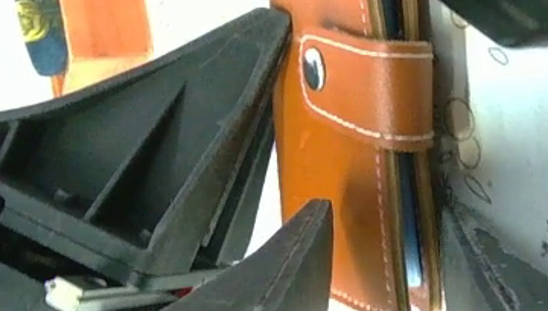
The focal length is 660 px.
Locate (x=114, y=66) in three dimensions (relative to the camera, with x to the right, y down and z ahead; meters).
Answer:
(-0.098, -0.057, 0.441)

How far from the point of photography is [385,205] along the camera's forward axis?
0.143 metres

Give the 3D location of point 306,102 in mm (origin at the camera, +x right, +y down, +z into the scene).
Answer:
(9, -14, 170)

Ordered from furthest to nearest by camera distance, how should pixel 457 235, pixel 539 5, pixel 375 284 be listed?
pixel 375 284 > pixel 457 235 > pixel 539 5

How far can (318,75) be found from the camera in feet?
0.523

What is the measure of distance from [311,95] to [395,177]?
35 mm

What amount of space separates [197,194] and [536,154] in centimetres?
9.7

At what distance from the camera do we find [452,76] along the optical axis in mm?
140

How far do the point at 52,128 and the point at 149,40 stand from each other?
0.225 meters

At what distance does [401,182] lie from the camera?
0.143m

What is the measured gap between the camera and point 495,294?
8.7 centimetres

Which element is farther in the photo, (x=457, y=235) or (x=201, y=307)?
(x=457, y=235)

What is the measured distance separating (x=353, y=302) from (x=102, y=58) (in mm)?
300

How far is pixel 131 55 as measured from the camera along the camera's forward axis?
1.389ft

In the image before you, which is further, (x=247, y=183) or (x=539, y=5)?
(x=247, y=183)

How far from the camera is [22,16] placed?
16.46 inches

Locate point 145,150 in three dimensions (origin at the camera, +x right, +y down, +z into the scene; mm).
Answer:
(-36, -2, 197)

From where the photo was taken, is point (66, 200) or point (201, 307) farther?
point (66, 200)

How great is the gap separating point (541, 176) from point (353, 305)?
0.061 metres

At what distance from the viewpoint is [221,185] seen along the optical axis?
19.3 centimetres

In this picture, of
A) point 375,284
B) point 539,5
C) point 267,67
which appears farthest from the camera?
point 267,67

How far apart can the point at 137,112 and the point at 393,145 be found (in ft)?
0.306

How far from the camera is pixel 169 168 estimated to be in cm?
19.8
